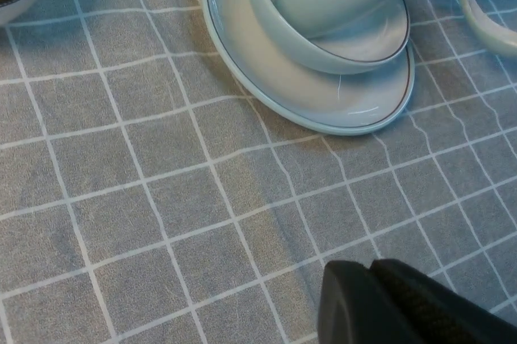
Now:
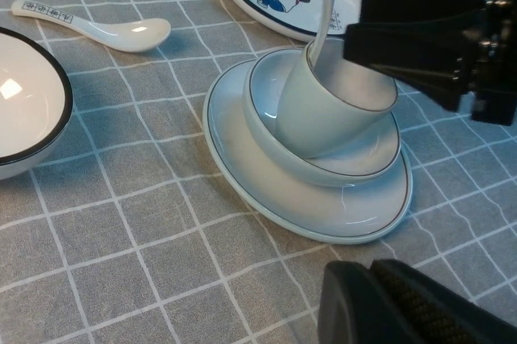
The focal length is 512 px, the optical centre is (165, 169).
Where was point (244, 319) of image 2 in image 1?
[227, 202]
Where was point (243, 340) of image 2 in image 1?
[225, 223]
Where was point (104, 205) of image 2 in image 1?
[88, 75]
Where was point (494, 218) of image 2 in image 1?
[489, 123]
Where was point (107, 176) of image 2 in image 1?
[93, 44]
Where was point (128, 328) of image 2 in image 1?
[109, 202]
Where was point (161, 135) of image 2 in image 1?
[153, 5]
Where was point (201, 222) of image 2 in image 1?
[191, 102]
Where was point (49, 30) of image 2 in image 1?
out of view
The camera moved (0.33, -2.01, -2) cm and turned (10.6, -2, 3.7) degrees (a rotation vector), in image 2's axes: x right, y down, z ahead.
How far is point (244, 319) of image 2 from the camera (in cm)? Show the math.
Match in image 1: (227, 202)
Lens distortion: small
Corrected for the turn = (227, 202) rotated by (-10.6, 2, -3.7) degrees = (253, 295)
Parallax in y = 295 - 319 = -24 px
Pixels from centre = 295 - 169 = 126 px
Depth = (focal length * move down - pixels from centre * move ahead) / parallax = (512 * (-2.01) - 126 * (-2)) / (-24) = (-1029.12 - (-252)) / (-24) = -777.12 / (-24) = 32.4 cm
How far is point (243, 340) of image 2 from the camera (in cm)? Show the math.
Match in image 1: (225, 223)
Lens distortion: small
Corrected for the turn = (225, 223) rotated by (-10.6, 2, -3.7) degrees = (252, 317)
Parallax in y = 317 - 340 = -23 px
Pixels from centre = 317 - 169 = 148 px
Depth = (focal length * move down - pixels from centre * move ahead) / parallax = (512 * (-2.01) - 148 * (-2)) / (-23) = (-1029.12 - (-296)) / (-23) = -733.12 / (-23) = 31.9 cm
